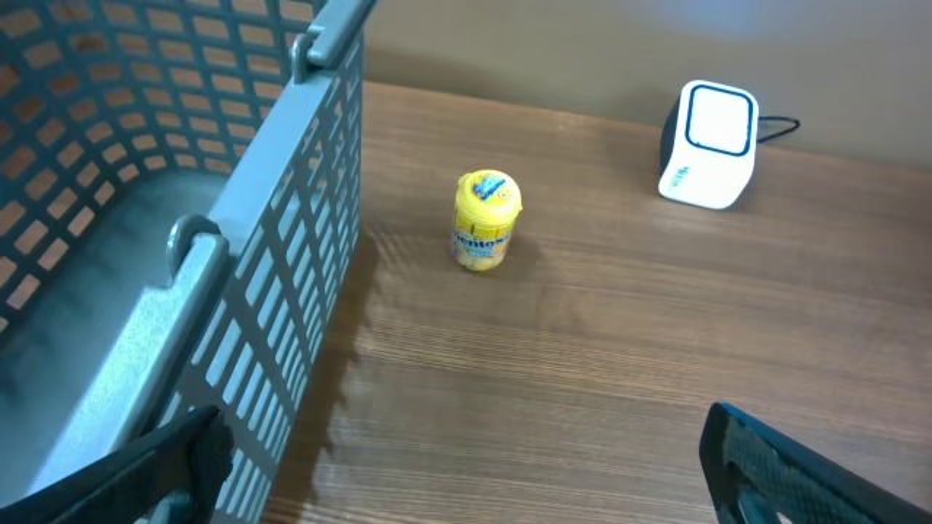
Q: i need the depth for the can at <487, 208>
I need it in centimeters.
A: 40 centimeters
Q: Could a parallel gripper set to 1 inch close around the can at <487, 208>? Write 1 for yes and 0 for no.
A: 0
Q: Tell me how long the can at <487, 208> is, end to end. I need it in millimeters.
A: 96 millimeters
